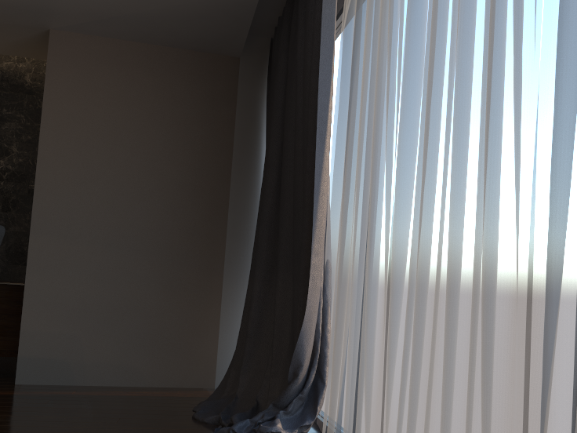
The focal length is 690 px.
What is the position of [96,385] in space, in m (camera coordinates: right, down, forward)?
(-1.34, 1.19, 5.02)

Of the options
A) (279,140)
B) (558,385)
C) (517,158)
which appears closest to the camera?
(558,385)

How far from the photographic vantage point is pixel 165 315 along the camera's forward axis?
16.9 feet

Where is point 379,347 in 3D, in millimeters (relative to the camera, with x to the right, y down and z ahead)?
(377, 541, 2817)

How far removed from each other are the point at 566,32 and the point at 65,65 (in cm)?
433

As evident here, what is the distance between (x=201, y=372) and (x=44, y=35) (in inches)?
107

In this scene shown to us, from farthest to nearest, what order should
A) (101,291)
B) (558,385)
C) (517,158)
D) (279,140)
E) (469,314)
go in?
(101,291), (279,140), (469,314), (517,158), (558,385)

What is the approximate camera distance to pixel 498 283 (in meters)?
1.80

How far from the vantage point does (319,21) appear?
3.57 m

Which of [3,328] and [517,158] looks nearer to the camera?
[517,158]

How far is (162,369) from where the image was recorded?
5.10 meters

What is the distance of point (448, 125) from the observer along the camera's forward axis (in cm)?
225

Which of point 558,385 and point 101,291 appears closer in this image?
point 558,385

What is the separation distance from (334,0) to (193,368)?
290 centimetres

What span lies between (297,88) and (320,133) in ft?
2.06

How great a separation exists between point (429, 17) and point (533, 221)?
115 centimetres

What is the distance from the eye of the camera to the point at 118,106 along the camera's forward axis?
5223 mm

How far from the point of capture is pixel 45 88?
5.15 m

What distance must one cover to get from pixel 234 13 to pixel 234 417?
8.25 ft

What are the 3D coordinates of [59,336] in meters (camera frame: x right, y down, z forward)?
(-1.59, 0.84, 5.02)

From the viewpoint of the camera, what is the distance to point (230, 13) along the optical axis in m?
4.55

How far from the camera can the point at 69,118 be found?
516cm

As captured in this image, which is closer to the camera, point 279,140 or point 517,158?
point 517,158
